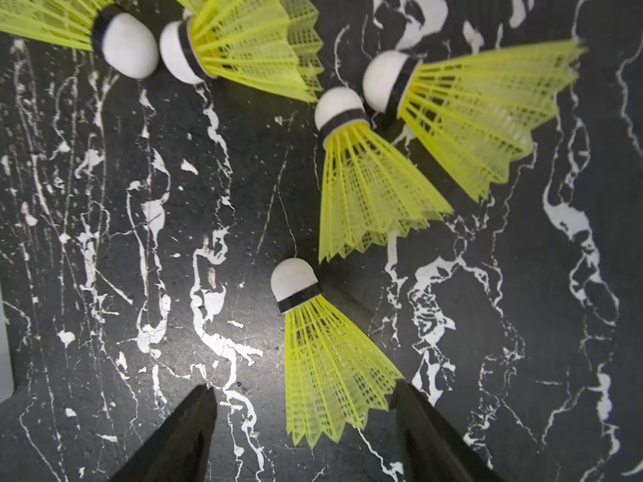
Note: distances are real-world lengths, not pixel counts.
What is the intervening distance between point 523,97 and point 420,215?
0.187 feet

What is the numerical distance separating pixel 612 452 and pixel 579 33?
0.240 metres

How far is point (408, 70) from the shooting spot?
5.18 inches

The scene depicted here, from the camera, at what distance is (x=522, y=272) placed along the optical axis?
6.76 inches

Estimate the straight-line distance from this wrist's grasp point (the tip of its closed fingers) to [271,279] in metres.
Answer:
0.071

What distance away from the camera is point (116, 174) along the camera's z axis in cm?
15.9

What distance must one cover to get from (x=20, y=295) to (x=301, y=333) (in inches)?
7.42

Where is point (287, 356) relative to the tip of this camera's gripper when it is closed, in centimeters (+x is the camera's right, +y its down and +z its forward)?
(-1.4, 0.8, 5.4)

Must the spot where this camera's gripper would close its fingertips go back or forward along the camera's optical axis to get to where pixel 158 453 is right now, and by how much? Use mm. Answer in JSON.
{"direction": "back", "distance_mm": 34}

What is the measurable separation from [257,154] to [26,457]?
0.259 metres

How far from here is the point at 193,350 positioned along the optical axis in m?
0.172

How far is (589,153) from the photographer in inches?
6.50

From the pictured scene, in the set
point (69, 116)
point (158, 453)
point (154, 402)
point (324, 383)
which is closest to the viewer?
point (158, 453)

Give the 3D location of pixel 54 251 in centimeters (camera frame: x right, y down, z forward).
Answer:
(-17.2, 0.6, 16.2)

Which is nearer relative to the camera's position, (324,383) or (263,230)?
(324,383)

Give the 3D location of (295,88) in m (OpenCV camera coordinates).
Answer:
(-0.013, -0.066, 0.126)

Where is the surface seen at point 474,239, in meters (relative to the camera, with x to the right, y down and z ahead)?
(0.091, 0.000, 0.169)

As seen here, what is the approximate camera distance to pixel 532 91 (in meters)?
0.108

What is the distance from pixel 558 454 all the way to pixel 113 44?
0.346 metres

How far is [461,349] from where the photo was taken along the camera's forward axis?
0.176m

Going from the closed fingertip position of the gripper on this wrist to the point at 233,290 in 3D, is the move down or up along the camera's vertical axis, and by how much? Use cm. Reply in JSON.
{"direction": "up", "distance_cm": 2.2}

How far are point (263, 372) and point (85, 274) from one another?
129 mm

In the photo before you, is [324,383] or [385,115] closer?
[324,383]

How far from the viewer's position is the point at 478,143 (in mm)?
120

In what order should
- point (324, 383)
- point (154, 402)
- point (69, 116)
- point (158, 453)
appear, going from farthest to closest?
point (154, 402), point (69, 116), point (324, 383), point (158, 453)

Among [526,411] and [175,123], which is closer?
[175,123]

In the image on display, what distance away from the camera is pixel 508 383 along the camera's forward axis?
17.9 cm
